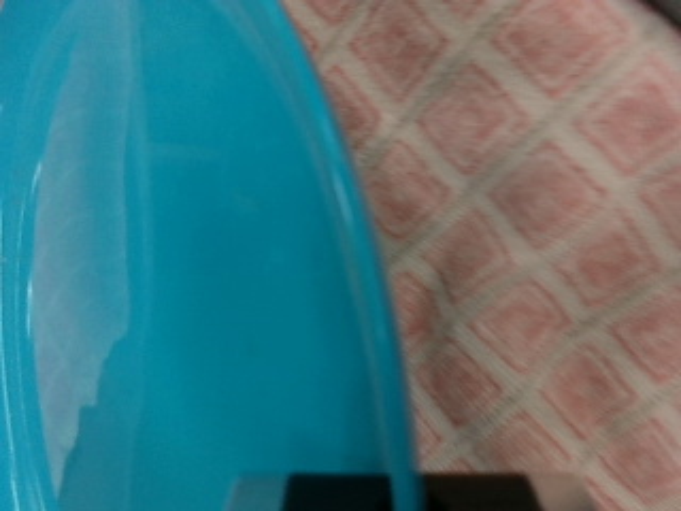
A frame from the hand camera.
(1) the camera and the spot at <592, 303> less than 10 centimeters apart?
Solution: no
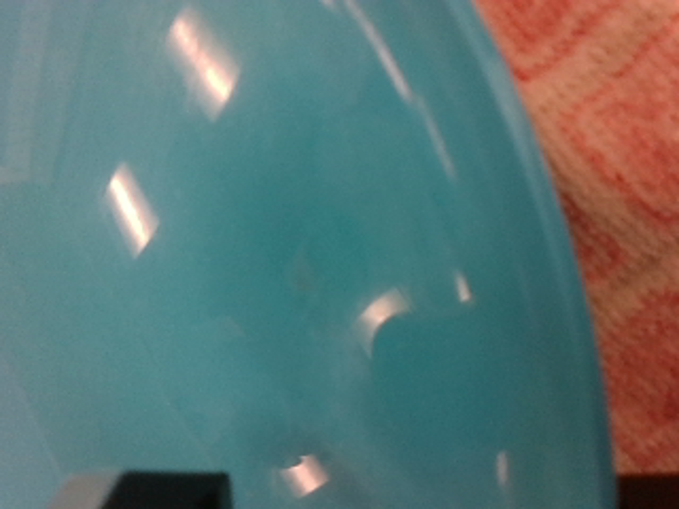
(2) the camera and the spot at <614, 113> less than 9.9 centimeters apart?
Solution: yes
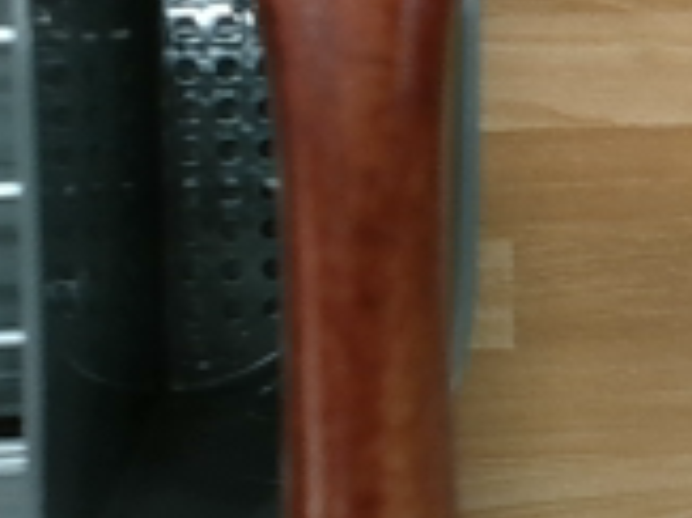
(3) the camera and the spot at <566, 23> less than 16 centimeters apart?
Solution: no
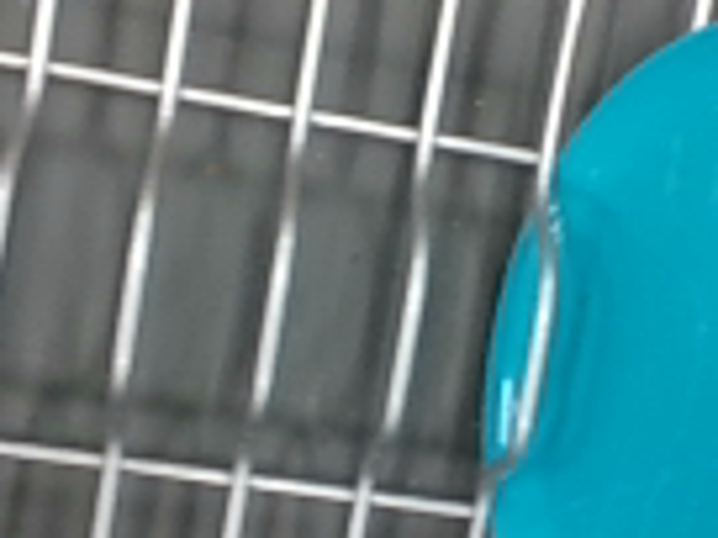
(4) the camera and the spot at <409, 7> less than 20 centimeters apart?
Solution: no
